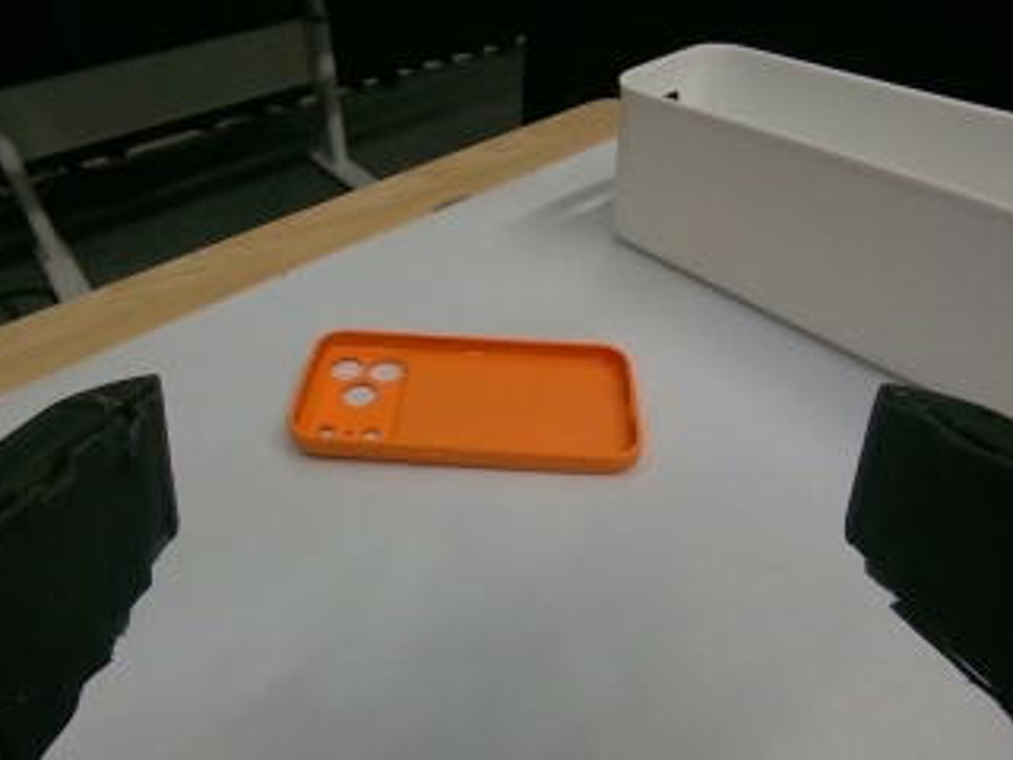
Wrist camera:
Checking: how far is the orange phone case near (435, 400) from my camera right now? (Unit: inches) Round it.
about 13 in

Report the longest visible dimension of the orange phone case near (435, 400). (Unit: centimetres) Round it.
about 16 cm

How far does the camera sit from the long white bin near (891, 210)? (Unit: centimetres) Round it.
about 28 cm

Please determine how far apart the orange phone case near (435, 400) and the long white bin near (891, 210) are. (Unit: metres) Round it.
about 0.21 m

